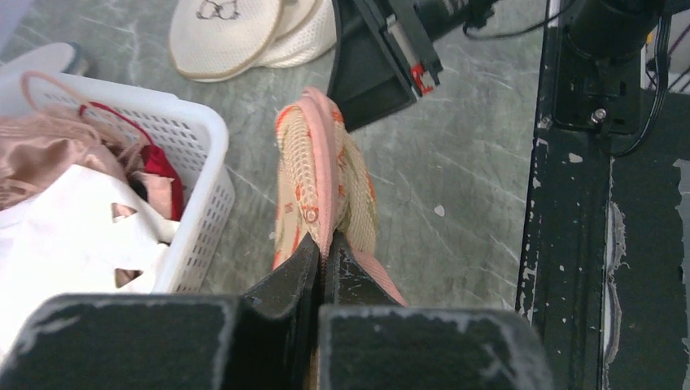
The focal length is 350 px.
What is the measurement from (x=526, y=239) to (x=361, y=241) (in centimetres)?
21.1

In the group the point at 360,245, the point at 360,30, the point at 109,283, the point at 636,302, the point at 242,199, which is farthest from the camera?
the point at 242,199

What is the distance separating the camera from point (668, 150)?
0.982 feet

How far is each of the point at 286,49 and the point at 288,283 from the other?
35.4 centimetres

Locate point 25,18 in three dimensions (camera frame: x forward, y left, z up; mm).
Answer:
(512, 468, 264)

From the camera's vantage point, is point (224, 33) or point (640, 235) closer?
point (640, 235)

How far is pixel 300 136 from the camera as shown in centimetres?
15.0

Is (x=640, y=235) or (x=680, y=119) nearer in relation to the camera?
(x=640, y=235)

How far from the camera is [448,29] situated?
222 mm

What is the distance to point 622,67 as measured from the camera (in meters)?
0.323

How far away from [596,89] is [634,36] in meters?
0.048

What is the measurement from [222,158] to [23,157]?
0.215 m

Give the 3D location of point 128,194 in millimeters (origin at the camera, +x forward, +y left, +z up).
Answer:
(280, 174, 2)

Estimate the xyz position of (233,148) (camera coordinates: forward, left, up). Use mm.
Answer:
(380, 120, 53)

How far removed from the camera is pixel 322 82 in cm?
38.9

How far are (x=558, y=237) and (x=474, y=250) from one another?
0.070 meters

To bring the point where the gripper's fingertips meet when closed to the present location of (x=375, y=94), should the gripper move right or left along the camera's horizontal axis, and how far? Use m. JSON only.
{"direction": "right", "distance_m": 0.028}

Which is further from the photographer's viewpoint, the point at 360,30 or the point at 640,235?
the point at 640,235

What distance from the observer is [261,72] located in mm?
406

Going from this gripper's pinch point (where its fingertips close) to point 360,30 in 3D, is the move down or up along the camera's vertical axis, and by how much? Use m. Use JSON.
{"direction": "up", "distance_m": 0.123}

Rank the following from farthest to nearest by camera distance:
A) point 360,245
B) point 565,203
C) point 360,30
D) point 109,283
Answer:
point 565,203
point 109,283
point 360,30
point 360,245

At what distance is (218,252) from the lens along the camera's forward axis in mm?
345

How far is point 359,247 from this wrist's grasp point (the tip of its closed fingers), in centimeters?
1.3

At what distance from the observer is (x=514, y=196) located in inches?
12.36

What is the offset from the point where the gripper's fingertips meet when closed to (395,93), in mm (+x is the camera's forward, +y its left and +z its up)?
(92, -42, 89)

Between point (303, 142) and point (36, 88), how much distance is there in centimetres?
31.7

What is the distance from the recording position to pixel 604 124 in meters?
0.310
